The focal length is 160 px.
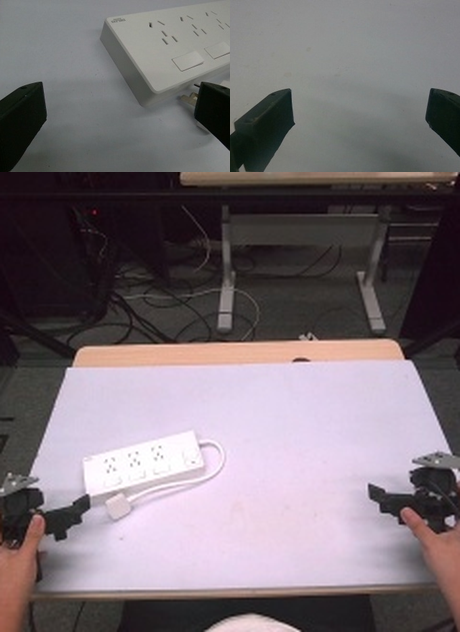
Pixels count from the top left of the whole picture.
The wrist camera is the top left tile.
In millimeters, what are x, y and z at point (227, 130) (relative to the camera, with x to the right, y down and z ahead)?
(56, 22, 79)

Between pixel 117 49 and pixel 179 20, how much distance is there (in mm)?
83

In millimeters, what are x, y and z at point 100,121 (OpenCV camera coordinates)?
(-11, 27, 120)

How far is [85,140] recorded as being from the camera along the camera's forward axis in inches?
4.36

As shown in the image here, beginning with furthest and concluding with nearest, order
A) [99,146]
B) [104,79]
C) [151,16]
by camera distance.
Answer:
[151,16] → [104,79] → [99,146]

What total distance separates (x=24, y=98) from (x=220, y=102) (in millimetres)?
96

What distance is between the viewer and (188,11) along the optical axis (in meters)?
0.185

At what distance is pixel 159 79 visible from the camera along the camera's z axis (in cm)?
12.2

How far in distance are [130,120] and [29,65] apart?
0.319 ft

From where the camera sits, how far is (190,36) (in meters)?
0.160

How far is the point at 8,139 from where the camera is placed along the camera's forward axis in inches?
2.33

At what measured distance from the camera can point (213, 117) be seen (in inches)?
3.38

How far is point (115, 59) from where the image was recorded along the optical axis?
0.490ft

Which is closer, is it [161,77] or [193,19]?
[161,77]

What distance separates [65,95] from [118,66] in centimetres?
5.5

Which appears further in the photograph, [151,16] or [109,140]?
[151,16]

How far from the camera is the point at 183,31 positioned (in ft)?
0.531

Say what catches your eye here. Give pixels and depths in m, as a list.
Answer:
- power strip (187, 43): 0.153 m
